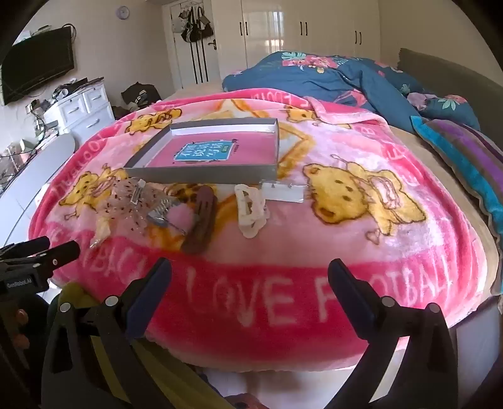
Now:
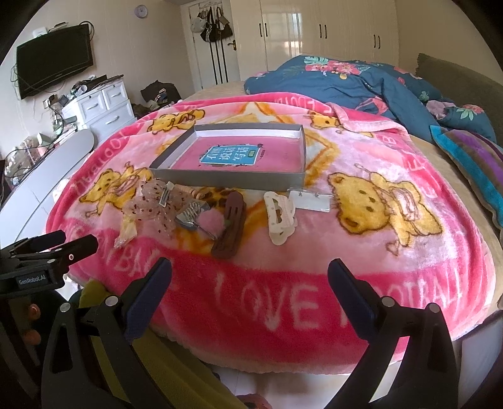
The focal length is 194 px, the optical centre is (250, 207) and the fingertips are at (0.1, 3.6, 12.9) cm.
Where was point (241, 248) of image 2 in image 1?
[212, 242]
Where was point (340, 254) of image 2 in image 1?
[317, 246]
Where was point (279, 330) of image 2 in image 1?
[253, 326]
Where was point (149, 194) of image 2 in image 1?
[121, 192]
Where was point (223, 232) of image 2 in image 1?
[193, 228]
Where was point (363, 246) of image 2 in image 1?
[341, 236]
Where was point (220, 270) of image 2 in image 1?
[190, 265]
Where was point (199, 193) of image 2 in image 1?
[171, 189]
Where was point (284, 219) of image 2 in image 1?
[254, 211]
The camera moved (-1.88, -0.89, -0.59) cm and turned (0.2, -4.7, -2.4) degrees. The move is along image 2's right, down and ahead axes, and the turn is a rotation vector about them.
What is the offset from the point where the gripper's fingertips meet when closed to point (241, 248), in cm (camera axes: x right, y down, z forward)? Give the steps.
Match in image 1: (212, 242)
Lens distortion: too large to triangulate
Estimated depth: about 24.4 cm
Right of the camera = (x - centre x) * depth / focal length = (241 - 250) * 24.4 / 194 = -1.1 cm
Down from the camera = (y - centre y) * depth / focal length = (248 - 207) * 24.4 / 194 = 5.2 cm
From the fingertips = (right, down, depth) - fingertips = (-1.1, 5.2, 24.4) - (0.1, 3.6, 12.9) = (-1.2, 1.6, 11.5) cm
Is that point where the fingertips would close? no
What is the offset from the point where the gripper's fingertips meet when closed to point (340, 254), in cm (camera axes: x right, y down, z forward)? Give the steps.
Match in image 1: (317, 246)
Lens distortion: too large to triangulate
Estimated depth: about 21.8 cm
Right of the camera: about 11.3 cm
Down from the camera: about 6.0 cm
From the fingertips = (right, down, depth) - fingertips = (11.3, 6.0, 21.8) - (0.1, 3.6, 12.9) = (11.2, 2.4, 8.9) cm
Is that point where the fingertips would close? no
